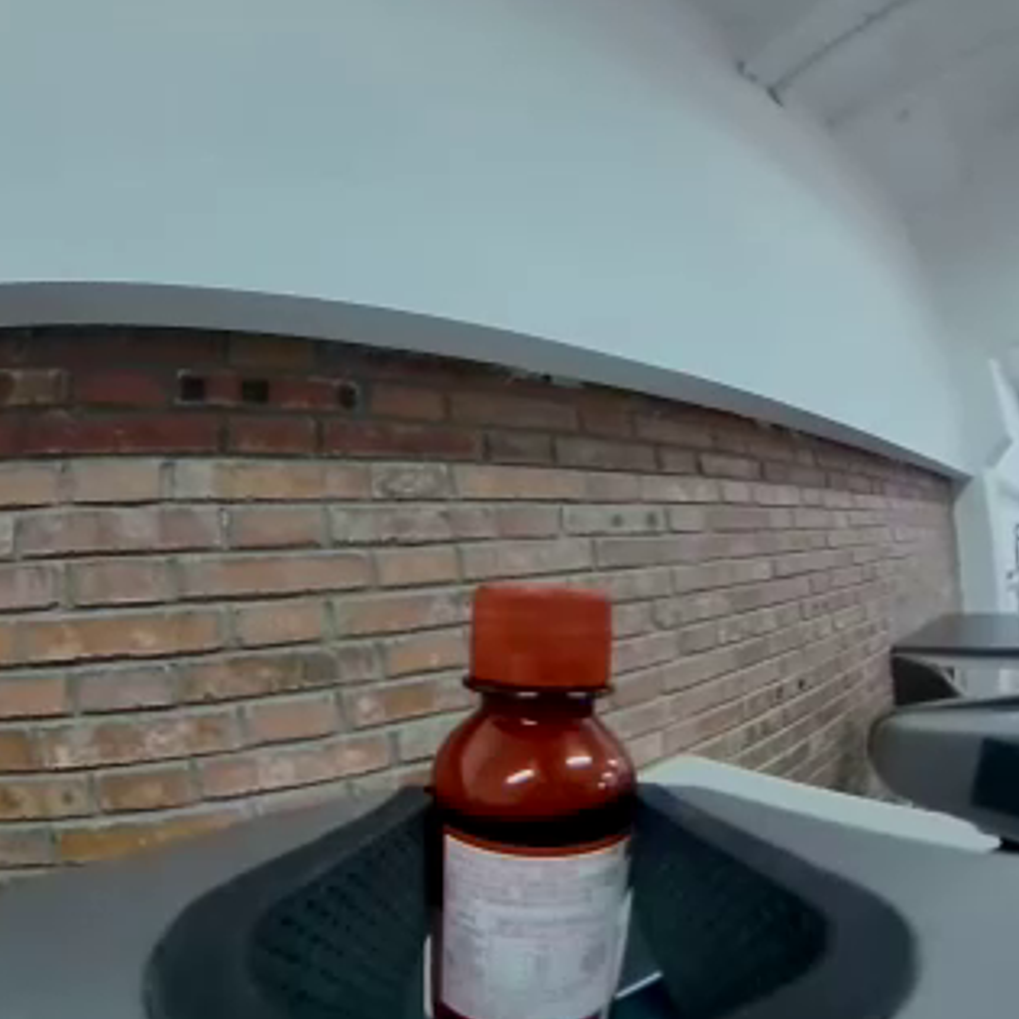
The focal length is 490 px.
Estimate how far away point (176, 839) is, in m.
0.458
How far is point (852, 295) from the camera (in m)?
1.315
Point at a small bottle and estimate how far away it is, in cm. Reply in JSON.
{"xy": [532, 784], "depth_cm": 8.5}
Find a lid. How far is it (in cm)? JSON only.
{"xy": [532, 632], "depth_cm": 9.2}
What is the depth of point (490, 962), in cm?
7.9
